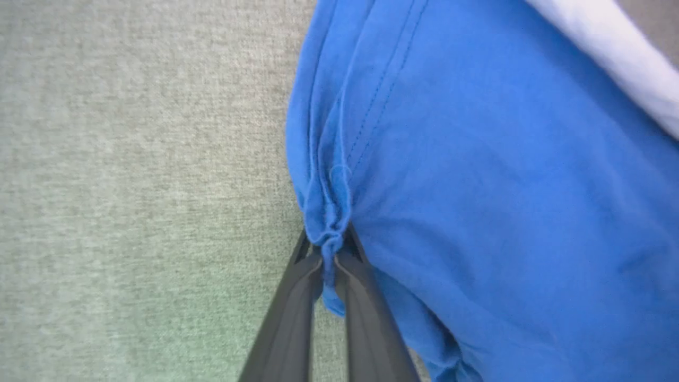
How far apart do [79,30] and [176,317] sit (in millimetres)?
124

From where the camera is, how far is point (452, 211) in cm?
11.2

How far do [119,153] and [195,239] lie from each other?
4.5cm

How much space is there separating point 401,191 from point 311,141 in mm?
42

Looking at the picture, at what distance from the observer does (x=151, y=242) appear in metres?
0.099

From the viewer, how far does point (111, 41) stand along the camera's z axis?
0.104 metres

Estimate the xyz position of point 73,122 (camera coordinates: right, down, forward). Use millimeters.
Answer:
(-104, -24, 99)

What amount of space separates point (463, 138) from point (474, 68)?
3.2cm

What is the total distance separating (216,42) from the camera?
10.9 cm

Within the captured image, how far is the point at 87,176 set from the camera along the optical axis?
98 mm

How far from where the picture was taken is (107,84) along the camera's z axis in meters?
0.102

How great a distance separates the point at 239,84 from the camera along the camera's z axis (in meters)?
0.108

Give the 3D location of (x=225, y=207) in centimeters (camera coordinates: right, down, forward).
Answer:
(-4.4, 1.0, 10.3)

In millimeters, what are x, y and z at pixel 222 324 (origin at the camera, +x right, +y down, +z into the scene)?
(-45, 55, 100)

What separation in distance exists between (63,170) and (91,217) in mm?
22

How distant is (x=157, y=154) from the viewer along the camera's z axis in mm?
102

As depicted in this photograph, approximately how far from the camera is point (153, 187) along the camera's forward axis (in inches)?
3.95

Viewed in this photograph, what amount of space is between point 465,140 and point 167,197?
0.412 feet
